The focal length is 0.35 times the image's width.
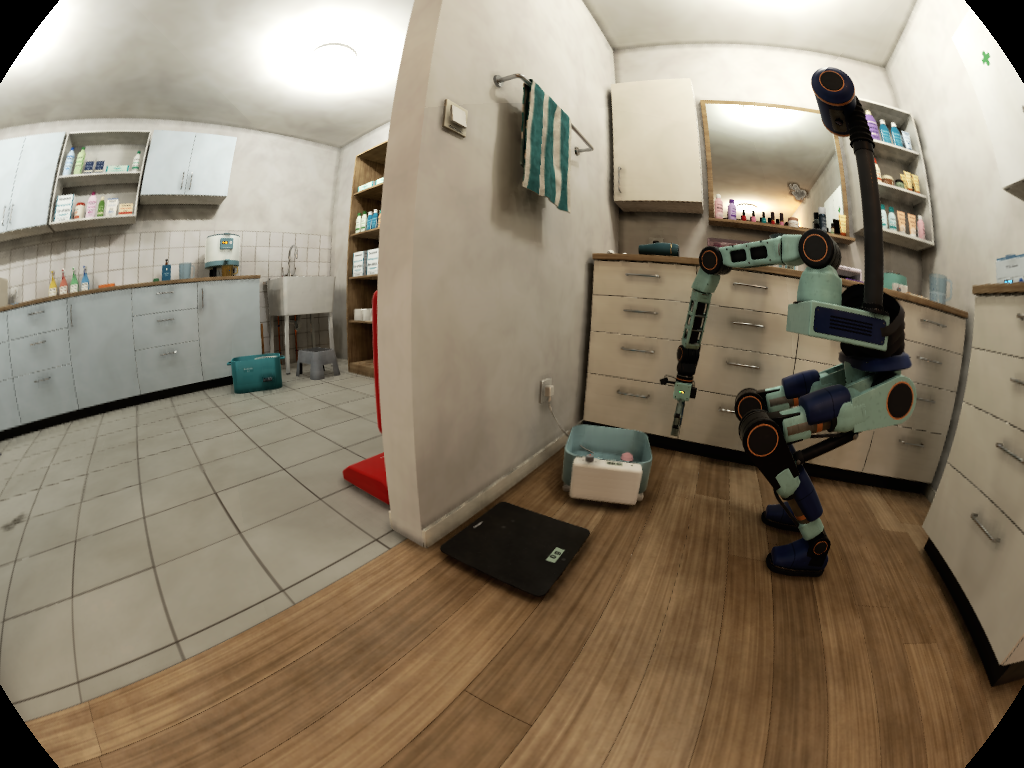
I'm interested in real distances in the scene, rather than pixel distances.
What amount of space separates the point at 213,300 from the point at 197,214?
3.341ft

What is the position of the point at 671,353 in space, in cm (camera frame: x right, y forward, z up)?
(67.2, 140.3, 12.8)

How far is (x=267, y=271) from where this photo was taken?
2.847 meters

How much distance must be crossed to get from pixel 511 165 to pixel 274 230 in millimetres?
3155

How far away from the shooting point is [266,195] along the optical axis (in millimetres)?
2610

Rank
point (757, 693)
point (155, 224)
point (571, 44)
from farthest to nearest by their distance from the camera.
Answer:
1. point (155, 224)
2. point (571, 44)
3. point (757, 693)

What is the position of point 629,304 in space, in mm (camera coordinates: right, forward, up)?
(507, 1462, 343)

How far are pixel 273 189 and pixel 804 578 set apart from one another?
450.0 centimetres

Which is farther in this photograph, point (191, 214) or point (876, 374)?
point (191, 214)

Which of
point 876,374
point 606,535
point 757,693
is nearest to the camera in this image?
point 757,693

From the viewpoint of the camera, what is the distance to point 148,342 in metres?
1.605

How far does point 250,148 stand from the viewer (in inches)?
89.85

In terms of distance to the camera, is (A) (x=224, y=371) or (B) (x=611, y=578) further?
(A) (x=224, y=371)

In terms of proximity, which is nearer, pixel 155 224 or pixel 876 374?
pixel 876 374

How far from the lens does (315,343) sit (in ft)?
11.481

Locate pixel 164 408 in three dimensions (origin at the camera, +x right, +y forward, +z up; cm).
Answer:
(-237.4, 161.9, -16.7)

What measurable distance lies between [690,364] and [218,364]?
3.106 metres

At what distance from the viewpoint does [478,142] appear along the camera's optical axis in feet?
2.566

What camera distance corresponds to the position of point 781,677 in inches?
14.98

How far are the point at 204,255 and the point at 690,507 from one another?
3907 mm

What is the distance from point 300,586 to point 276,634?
0.513ft

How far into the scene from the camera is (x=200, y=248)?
85.97 inches

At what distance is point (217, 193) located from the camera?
1988mm
